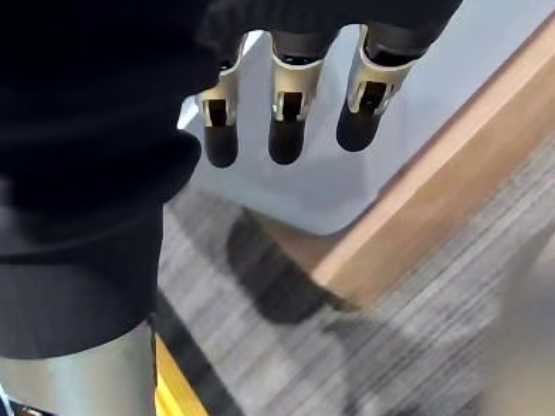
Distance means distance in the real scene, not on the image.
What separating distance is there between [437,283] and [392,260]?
0.092 m

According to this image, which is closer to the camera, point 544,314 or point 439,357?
point 544,314

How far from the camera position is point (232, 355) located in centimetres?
65.9

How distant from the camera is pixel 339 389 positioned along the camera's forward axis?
58.2 cm

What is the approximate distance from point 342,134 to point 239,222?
58.6 centimetres

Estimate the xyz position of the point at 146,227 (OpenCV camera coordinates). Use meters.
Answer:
(-0.019, 0.003, 0.060)

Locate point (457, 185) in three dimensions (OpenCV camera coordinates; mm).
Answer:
(193, -23, 503)

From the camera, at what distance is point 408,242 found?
1.713 ft

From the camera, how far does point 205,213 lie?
763 mm

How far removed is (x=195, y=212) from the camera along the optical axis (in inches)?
30.41

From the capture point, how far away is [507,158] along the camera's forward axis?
0.554m

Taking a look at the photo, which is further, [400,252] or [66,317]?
[400,252]

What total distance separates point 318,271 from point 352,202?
83 mm

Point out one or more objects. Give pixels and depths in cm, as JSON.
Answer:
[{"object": "floor", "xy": [420, 367], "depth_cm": 55.5}]

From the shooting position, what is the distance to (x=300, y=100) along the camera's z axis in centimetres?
14.0

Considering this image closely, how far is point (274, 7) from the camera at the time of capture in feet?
0.220

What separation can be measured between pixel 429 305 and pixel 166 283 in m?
0.430

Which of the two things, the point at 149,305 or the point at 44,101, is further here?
the point at 149,305
